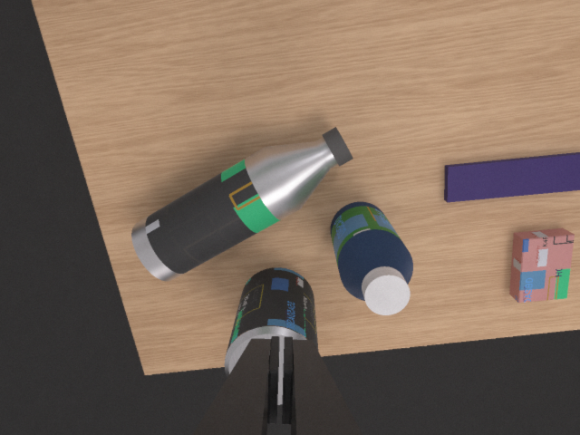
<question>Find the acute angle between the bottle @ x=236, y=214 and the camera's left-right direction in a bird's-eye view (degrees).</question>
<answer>About 30°</answer>
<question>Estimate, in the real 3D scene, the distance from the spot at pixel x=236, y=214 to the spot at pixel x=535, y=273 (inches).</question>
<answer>About 11 inches</answer>
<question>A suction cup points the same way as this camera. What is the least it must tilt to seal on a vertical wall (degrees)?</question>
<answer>About 72°</answer>
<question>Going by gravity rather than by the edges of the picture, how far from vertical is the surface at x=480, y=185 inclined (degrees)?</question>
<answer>About 90°</answer>
